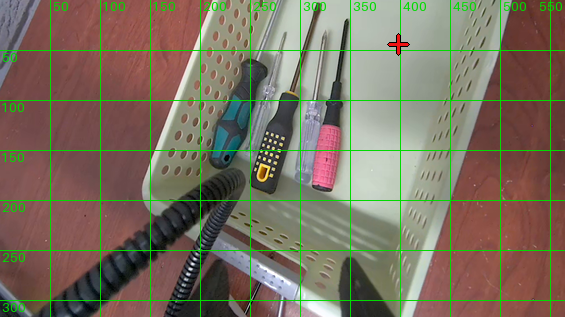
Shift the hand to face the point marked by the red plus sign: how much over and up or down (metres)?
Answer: The planar move that aligns the end effector with the point marked by the red plus sign is 0.103m to the right and 0.026m up.
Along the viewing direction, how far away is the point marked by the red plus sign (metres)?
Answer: The point marked by the red plus sign lies at roughly 0.272m from the camera.
